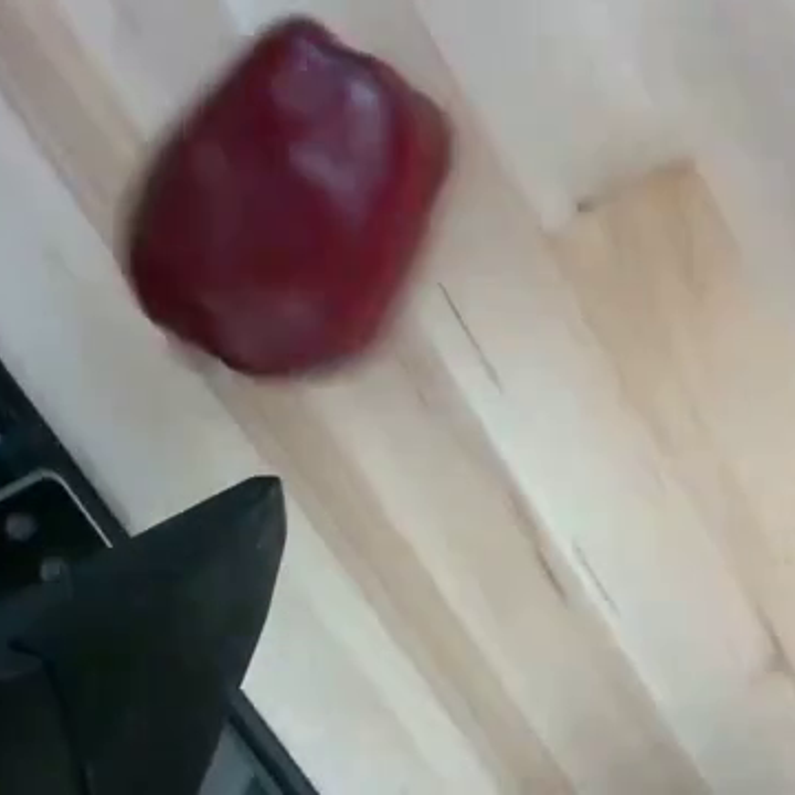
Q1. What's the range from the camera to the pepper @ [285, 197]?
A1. The depth is 15.5 cm.

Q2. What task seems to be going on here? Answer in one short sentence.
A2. The robot seems to be moving to pick up a shiny red object, perhaps a fruit or vegetable.

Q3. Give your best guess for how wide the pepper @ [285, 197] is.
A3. I'd estimate 6.1 cm.

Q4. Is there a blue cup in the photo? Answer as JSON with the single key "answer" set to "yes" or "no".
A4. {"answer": "no"}

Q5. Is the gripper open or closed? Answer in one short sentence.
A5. It can't be told for sure, because only one dark finger is in view.

